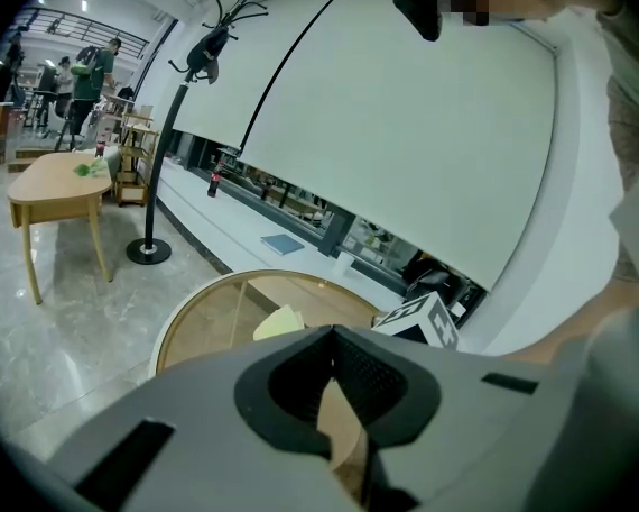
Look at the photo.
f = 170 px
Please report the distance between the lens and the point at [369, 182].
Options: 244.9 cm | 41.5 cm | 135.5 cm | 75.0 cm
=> 75.0 cm
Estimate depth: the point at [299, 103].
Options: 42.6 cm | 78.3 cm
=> 78.3 cm
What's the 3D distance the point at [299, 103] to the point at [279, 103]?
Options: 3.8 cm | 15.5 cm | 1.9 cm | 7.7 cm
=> 15.5 cm
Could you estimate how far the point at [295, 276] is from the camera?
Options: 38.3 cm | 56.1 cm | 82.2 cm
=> 56.1 cm
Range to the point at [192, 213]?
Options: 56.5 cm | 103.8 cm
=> 103.8 cm
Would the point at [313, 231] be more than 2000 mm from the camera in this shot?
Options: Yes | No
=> No
